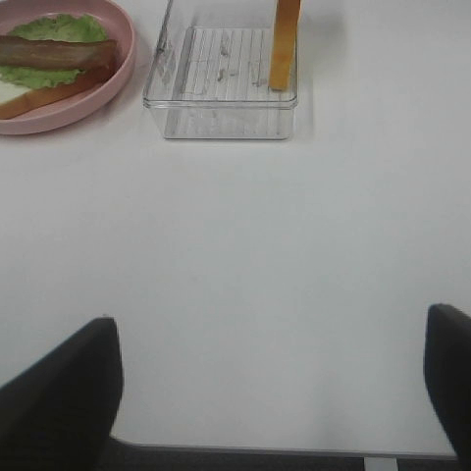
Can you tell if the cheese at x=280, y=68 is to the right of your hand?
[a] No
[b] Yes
b
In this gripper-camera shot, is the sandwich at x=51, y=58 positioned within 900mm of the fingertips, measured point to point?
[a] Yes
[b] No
a
